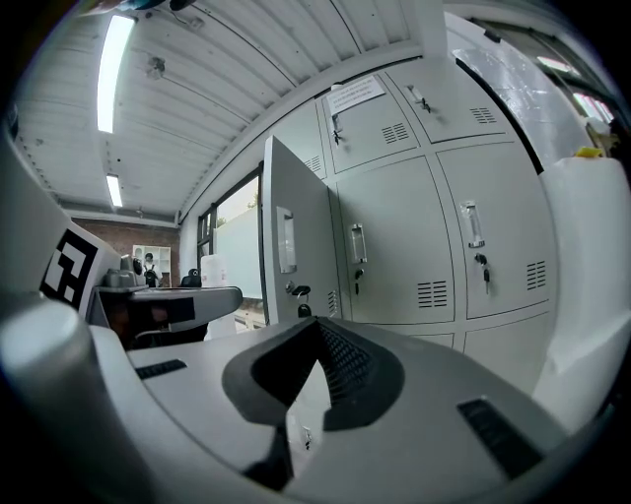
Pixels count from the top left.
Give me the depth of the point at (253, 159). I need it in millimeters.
1791 mm

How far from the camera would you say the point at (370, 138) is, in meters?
0.383 m

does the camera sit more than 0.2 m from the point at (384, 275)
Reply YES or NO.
YES

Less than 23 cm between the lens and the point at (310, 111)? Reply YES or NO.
NO

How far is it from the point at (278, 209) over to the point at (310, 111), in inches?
23.8 in

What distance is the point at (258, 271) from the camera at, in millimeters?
1811 mm

